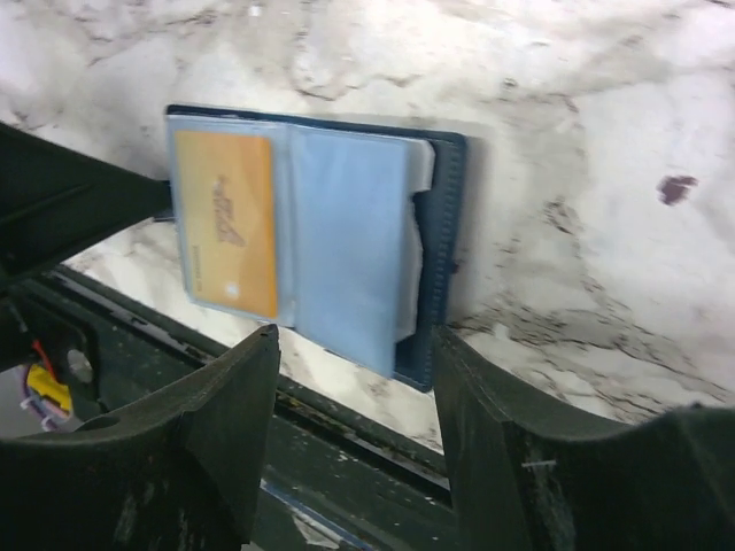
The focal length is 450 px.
Q1. in the picture how much farther away pixel <595, 52> is than pixel <230, 503>
Answer in cm. Reply in plain English.
A1. It's 3.4 centimetres deeper.

Q2. Report the depth value at pixel <311, 217>. Answer in cm. Reply in plain English.
A2. Close to 18.6 centimetres.

Q3. Quick check: how far is pixel <258, 312> from pixel <230, 503>? Answer in cm. Reply in plain English.
A3. Estimated: 12.7 centimetres.

Q4. Tell me the distance between the camera and pixel <210, 102>. Answer in cm. Reply in plain English.
A4. Roughly 21.2 centimetres from the viewpoint.

Q5. Which one is closer up, pixel <613, 326> or pixel <258, 312>? Reply in plain English.
A5. Looks like pixel <613, 326>.

Q6. Find the depth of pixel <147, 504>. Answer in cm. Reply in plain English.
A6. Somewhere near 6.4 centimetres.

